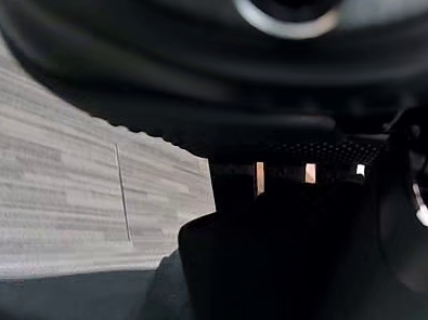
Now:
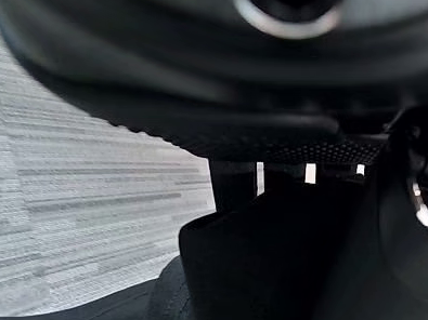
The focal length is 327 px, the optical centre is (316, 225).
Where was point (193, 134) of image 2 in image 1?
on the gripper
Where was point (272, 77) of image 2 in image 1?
on the gripper
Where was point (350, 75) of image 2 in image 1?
on the gripper
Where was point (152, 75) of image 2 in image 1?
on the gripper
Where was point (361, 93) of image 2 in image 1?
on the gripper
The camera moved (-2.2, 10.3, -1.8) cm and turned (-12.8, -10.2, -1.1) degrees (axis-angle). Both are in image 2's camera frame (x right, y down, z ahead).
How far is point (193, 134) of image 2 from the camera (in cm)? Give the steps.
Match in image 1: it moves with the camera, so can't triangulate
Estimated depth ≈ 6.1 cm
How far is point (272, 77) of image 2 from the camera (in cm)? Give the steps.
Match in image 1: it moves with the camera, so can't triangulate
Estimated depth ≈ 4.6 cm
